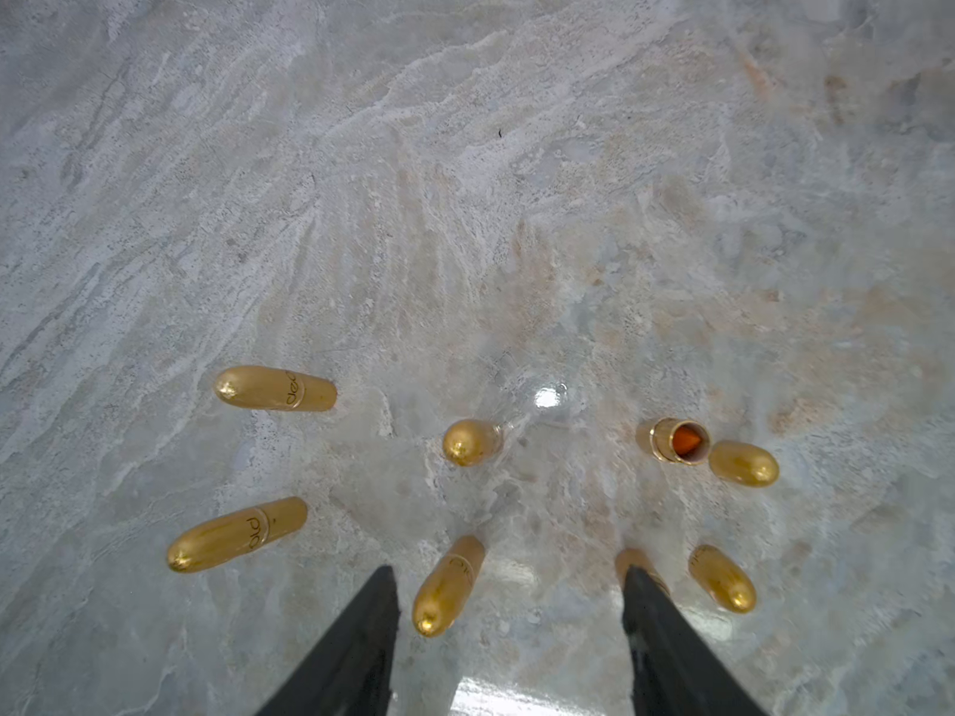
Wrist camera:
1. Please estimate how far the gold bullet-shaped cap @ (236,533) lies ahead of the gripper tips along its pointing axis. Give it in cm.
6.4 centimetres.
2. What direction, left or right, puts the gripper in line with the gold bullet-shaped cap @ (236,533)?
Left.
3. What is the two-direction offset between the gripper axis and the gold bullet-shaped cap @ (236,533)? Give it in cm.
12.5 centimetres to the left; 5.7 centimetres down.
